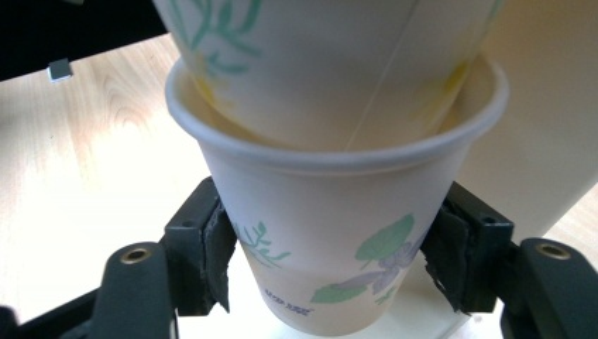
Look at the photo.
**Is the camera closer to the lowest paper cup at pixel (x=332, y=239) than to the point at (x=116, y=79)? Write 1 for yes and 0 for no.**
1

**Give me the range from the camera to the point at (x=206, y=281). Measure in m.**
0.072 metres

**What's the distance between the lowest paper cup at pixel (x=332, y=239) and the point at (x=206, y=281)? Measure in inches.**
1.3 inches

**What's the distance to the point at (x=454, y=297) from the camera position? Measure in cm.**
7.6 centimetres

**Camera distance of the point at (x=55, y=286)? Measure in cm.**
17.1 centimetres

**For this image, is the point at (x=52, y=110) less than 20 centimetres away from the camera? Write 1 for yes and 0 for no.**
0

